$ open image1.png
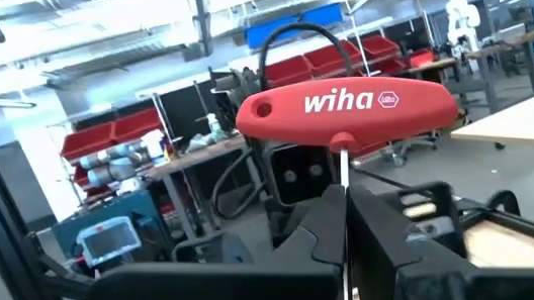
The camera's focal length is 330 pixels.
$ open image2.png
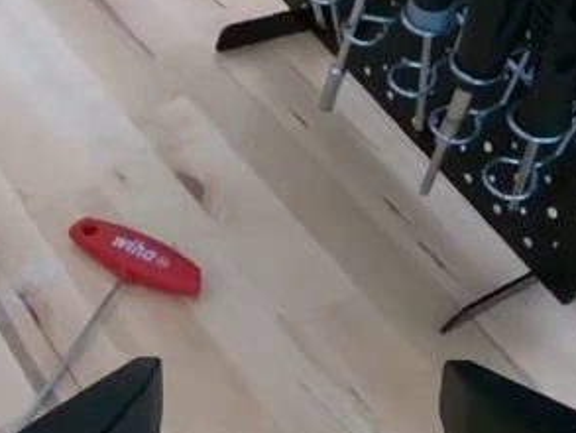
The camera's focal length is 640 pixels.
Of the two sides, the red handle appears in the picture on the left.
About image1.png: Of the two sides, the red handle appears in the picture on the right.
